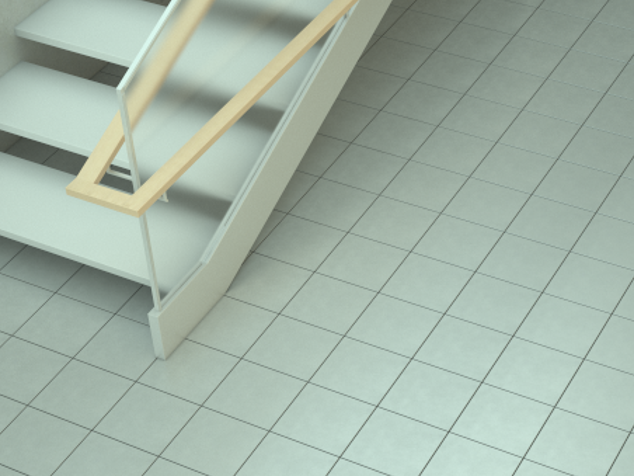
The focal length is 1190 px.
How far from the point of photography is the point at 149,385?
201 inches

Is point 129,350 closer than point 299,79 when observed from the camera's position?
Yes

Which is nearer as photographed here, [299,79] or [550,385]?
[550,385]

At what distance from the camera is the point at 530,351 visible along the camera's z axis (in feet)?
17.0

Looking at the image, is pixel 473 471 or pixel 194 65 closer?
pixel 473 471

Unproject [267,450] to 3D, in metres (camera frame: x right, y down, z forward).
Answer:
(-0.20, 0.80, 4.77)

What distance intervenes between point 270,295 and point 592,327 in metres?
1.42

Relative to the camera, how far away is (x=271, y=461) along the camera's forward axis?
472 centimetres

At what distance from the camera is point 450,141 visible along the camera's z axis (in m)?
6.47

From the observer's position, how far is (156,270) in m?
5.04

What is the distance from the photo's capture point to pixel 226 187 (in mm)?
5409

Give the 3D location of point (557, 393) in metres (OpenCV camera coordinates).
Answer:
(0.99, 0.61, 4.98)

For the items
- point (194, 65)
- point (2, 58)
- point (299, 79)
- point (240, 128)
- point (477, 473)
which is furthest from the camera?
point (2, 58)

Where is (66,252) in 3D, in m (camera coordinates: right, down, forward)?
(-1.10, 0.07, 5.56)

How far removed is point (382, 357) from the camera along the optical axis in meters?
5.19

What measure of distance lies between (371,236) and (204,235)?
90 centimetres

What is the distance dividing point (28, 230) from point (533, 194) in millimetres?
2356

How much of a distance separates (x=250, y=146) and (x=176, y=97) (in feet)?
2.16

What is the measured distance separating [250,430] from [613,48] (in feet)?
11.1

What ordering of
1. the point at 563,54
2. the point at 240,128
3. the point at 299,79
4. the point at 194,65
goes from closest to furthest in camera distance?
the point at 194,65
the point at 240,128
the point at 299,79
the point at 563,54

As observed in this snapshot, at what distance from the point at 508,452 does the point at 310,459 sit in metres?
0.78

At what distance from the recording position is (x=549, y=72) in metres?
6.96

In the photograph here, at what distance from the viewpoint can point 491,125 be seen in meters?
6.57
